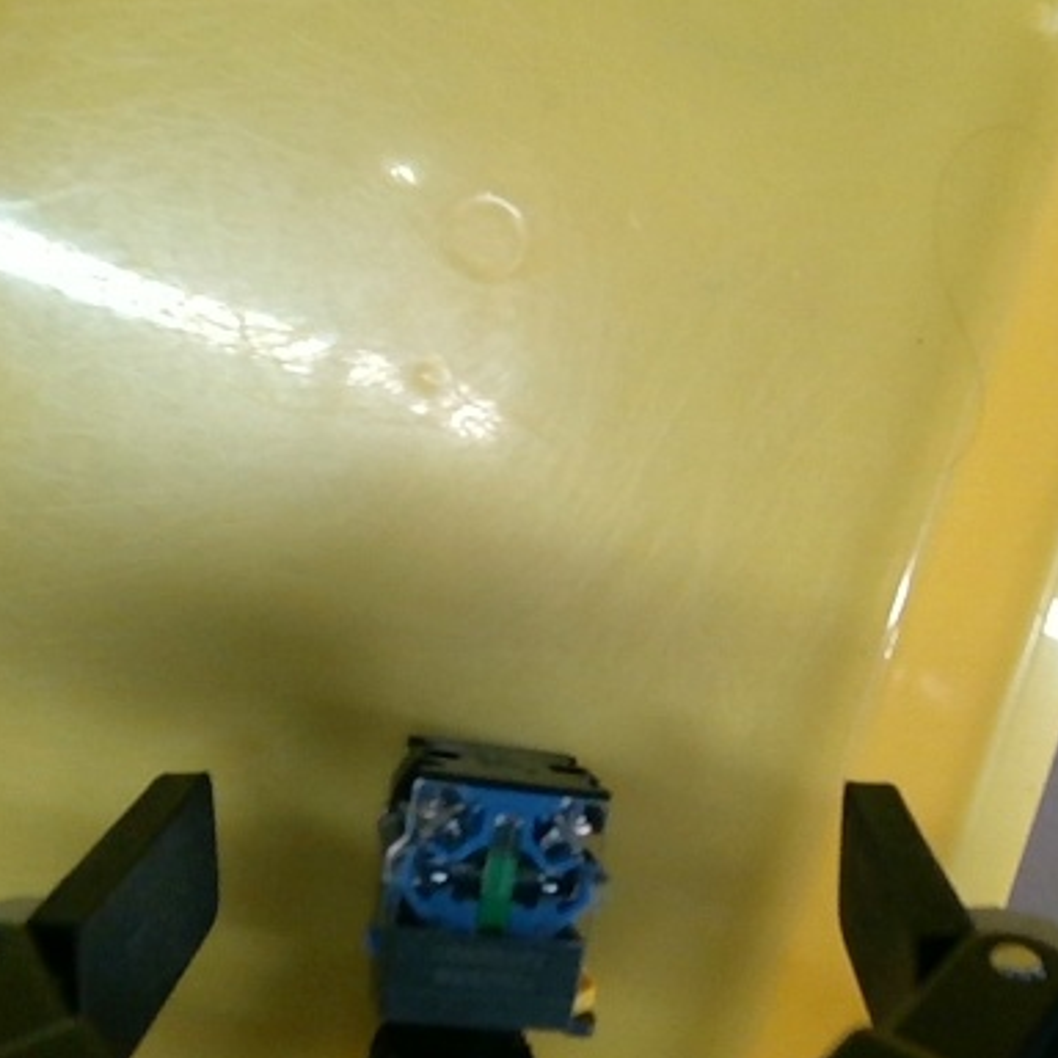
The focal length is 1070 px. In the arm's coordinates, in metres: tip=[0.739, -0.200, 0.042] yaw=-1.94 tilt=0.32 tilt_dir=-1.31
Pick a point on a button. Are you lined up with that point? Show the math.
Button: pixel (494, 877)
Where the gripper would land: (522, 787)
Error right in the picture ≈ -0.004 m
Error up in the picture ≈ -0.014 m
Picture right, in the arm's axes = (cos(yaw), sin(yaw)) = (cos(-1.94), sin(-1.94)) = (-0.361, -0.933)
Picture up, in the arm's axes = (-sin(yaw), cos(yaw)) = (0.933, -0.361)
Move = error right × picture right + error up × picture up = -0.004 × (-0.361, -0.933) + (-0.014) × (0.933, -0.361) = (-0.012, 0.009) m
New position = tip + move = (0.739, -0.200) + (-0.012, 0.009) = (0.727, -0.191) m
Length of the move = √((-0.012)² + 0.009²) = 0.015 m
Lined up (within 0.02 m)? 0.015 < 0.02, so yes
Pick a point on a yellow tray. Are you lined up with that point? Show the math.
Yellow tray: pixel (544, 166)
Where the gripper would land: (522, 787)
Error right in the picture ≈ 0.010 m
Error up in the picture ≈ 0.112 m
Picture right, in the arm's axes = (cos(yaw), sin(yaw)) = (cos(-1.94), sin(-1.94)) = (-0.361, -0.933)
Picture up, in the arm's axes = (-sin(yaw), cos(yaw)) = (0.933, -0.361)
Move = error right × picture right + error up × picture up = 0.010 × (-0.361, -0.933) + 0.112 × (0.933, -0.361) = (0.101, -0.050) m
New position = tip + move = (0.739, -0.200) + (0.101, -0.050) = (0.840, -0.250) m
Length of the move = √(0.101² + (-0.050)²) = 0.113 m
Lined up (within 0.02 m)? 0.113 ≥ 0.02, so no
